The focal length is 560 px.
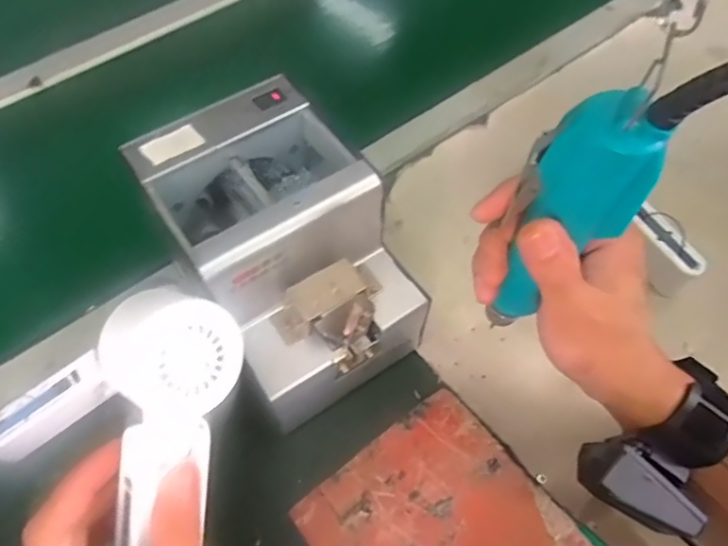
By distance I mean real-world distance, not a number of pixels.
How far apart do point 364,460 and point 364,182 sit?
171mm

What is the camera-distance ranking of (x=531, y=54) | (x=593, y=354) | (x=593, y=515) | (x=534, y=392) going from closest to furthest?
(x=593, y=354)
(x=593, y=515)
(x=534, y=392)
(x=531, y=54)

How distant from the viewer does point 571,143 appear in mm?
230

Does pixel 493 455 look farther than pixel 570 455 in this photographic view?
No

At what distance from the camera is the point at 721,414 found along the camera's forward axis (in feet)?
1.04

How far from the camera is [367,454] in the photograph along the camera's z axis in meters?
0.35

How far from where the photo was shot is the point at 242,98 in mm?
364

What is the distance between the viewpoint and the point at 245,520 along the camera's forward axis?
0.36 meters

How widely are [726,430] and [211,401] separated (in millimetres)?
273

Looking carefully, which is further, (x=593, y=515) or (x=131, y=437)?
(x=593, y=515)

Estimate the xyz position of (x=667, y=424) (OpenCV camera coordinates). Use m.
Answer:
(0.167, 0.084, 0.321)

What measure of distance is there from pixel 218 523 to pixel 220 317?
0.16 m

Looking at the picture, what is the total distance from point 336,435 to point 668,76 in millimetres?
483

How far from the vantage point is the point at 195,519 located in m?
0.27

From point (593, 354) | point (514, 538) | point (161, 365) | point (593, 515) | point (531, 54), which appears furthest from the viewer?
point (531, 54)

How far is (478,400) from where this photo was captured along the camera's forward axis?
1.370 ft

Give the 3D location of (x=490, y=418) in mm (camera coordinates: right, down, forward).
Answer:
(90, 105, 410)

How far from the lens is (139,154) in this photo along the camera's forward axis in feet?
1.12

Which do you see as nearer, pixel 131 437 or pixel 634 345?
pixel 131 437

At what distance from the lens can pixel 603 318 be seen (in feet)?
0.95

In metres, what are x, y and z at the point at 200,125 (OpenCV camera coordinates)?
(-0.105, -0.095, 0.357)

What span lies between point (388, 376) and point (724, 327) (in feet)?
0.86
